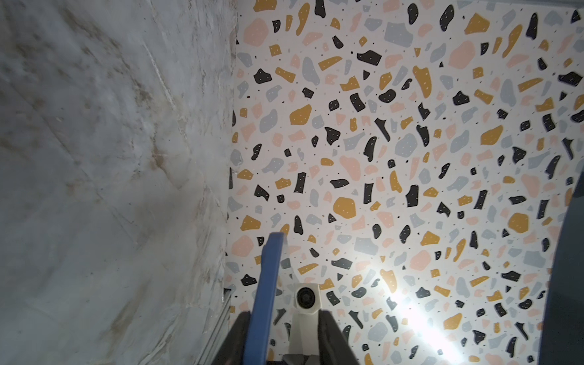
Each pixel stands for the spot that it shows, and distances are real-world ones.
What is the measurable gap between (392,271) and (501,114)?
47.0 centimetres

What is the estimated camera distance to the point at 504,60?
22.76 inches

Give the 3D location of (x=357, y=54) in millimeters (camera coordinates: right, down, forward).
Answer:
(157, -289, 570)

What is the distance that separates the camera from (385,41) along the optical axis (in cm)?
56.9

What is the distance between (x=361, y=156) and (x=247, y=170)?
29.7 cm

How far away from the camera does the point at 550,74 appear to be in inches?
23.07

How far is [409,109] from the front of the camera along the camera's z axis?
1.934 ft

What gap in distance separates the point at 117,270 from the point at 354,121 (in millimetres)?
547

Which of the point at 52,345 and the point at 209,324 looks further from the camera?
the point at 209,324

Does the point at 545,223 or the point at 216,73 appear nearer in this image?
the point at 216,73

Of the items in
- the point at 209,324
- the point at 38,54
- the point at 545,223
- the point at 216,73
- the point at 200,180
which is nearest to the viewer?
the point at 38,54

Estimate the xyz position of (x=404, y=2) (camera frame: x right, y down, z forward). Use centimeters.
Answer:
(26.2, -38.9, 55.8)

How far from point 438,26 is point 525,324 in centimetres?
82.7

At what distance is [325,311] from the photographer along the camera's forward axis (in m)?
0.101

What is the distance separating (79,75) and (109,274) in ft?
0.451

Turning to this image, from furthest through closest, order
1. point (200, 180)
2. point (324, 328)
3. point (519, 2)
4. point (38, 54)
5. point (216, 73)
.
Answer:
1. point (519, 2)
2. point (216, 73)
3. point (200, 180)
4. point (38, 54)
5. point (324, 328)

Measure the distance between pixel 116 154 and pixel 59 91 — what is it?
0.177 feet

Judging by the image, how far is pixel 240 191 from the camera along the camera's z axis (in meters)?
0.582

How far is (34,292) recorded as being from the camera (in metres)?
0.121

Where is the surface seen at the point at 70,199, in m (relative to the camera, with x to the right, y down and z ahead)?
(-0.143, 0.011, 0.141)

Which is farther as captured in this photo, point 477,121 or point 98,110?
point 477,121

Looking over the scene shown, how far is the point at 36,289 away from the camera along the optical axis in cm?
12.2

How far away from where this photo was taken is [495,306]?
64.9cm
